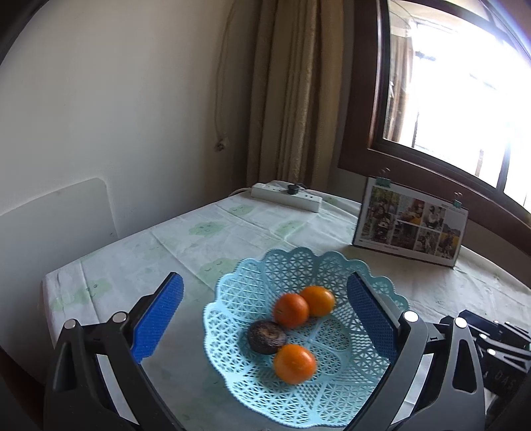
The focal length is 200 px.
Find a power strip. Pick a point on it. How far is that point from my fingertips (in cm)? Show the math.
Where the fingertips would meet: at (263, 271), depth ≈ 13.1 cm
Power strip: at (310, 202), depth ≈ 50.5 cm
Forward = object depth - fingertip depth = 50.5 - 13.1 = 37.4 cm
Right of the fingertips ≈ 11.9 cm
Down from the fingertips ≈ -7.3 cm
Total distance = sqrt(forward^2 + right^2 + down^2) = sqrt(37.4^2 + 11.9^2 + (-7.3)^2) = 39.9 cm
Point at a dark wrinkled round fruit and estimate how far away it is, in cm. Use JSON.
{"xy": [266, 336], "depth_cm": 17.6}
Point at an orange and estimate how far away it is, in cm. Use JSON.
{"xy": [294, 364], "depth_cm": 14.1}
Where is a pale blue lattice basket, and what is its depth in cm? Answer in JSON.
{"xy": [351, 368], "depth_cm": 15.6}
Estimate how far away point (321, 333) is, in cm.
20.2
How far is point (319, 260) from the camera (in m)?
0.262
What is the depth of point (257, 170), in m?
0.881
